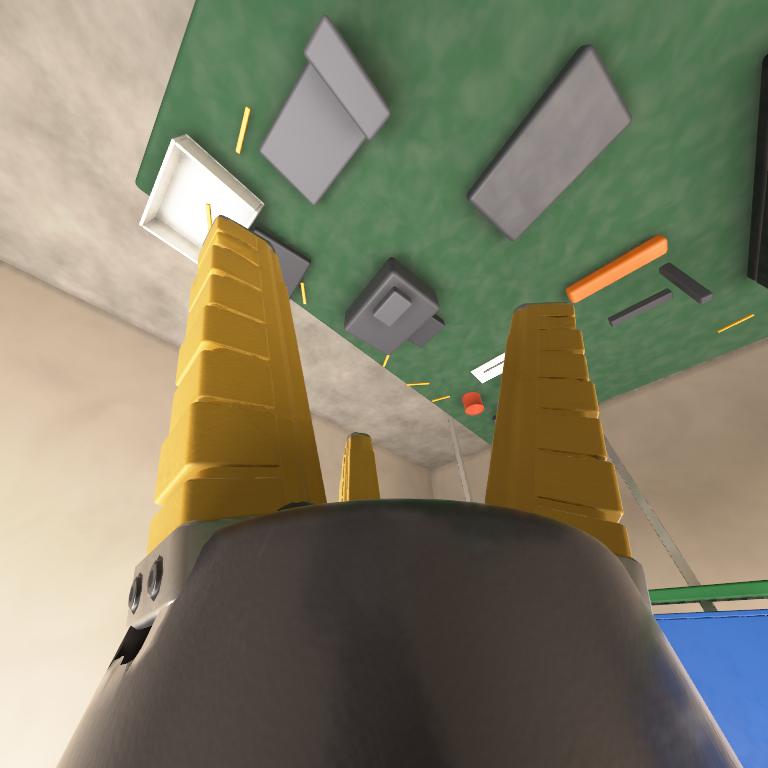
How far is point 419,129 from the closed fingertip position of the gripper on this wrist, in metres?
0.615

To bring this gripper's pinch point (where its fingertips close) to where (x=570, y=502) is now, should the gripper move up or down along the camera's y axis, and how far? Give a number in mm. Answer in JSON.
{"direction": "down", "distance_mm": 40}

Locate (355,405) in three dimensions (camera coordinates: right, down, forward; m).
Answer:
(-0.242, 0.183, 2.353)

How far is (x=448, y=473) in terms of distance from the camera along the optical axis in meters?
3.182

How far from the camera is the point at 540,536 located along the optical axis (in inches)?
1.26

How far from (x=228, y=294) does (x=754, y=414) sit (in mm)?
3026

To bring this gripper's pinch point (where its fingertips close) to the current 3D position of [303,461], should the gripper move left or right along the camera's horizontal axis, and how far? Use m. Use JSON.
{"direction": "left", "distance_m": 0.016}

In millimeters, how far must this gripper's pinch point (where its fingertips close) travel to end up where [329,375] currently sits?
1975

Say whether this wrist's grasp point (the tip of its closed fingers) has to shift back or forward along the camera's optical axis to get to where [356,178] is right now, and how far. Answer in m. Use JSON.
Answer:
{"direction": "forward", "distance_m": 0.446}

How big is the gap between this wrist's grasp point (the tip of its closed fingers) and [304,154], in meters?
0.596

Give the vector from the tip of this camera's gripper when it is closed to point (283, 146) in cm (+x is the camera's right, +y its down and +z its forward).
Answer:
(-18.8, -42.9, 38.3)

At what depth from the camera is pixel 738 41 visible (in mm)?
458

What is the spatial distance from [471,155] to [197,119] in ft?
1.711

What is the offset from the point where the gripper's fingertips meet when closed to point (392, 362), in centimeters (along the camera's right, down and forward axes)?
(3.0, -6.1, 85.1)

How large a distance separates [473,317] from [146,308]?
1826mm

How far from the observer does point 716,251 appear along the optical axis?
2.366ft

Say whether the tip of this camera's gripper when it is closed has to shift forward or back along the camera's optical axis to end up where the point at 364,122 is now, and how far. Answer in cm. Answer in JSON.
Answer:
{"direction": "forward", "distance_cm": 29.6}

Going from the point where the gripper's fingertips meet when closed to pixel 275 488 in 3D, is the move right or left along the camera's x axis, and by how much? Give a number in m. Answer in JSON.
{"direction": "left", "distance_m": 0.018}

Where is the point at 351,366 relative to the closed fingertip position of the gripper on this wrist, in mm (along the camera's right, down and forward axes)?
(-235, -111, 1869)

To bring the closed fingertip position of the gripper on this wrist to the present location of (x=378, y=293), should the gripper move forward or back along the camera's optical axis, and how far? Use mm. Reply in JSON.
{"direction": "forward", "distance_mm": 548}
